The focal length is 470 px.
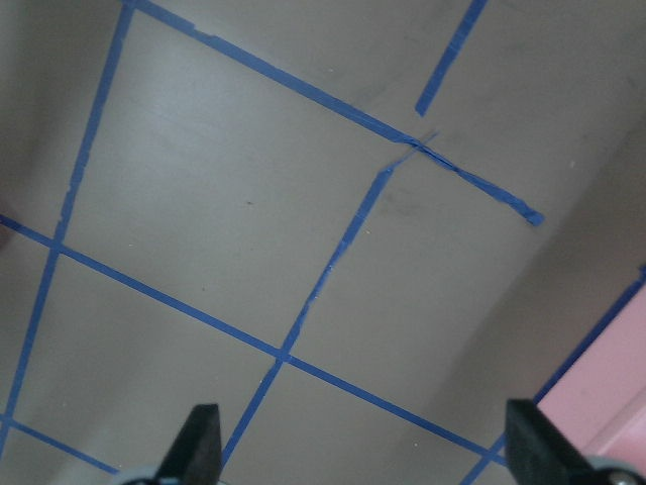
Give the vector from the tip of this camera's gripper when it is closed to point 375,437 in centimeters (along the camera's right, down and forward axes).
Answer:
(4.1, 14.3, 32.6)

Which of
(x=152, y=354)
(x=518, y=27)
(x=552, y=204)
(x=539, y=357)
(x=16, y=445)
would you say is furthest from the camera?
(x=16, y=445)

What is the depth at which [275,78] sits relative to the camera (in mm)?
377

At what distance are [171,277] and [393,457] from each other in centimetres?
29.5

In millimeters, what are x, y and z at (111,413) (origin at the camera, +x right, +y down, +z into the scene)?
(-235, 188, 517)

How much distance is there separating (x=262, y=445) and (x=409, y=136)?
357 mm

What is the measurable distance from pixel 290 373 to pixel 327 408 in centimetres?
5.5

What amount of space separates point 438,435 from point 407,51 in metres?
0.37

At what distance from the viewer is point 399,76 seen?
366 millimetres

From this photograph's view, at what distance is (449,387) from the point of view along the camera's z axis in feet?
1.50

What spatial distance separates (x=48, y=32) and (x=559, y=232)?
0.46 m

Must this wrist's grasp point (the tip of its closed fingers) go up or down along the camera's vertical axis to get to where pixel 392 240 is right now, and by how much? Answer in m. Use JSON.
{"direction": "up", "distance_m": 0.060}

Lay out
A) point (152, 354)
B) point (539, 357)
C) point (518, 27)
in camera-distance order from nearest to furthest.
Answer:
point (518, 27)
point (539, 357)
point (152, 354)

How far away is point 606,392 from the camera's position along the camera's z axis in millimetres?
371

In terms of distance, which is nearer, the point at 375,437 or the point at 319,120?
the point at 319,120

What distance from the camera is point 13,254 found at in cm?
46.1

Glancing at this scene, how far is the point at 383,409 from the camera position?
1.554 ft

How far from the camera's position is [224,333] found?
1.522 feet

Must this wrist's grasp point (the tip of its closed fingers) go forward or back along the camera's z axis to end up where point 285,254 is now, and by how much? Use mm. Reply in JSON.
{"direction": "forward", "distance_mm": 267}

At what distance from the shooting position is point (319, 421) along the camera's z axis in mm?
487

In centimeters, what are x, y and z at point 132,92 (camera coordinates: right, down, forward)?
(-16.1, -12.7, 39.3)

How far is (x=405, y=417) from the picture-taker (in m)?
0.47

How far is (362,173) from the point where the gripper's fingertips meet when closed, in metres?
0.26

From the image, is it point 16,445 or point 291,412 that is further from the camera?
point 16,445

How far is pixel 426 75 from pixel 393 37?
0.04 m

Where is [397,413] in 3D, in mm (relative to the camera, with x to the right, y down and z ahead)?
(74, 172, 474)
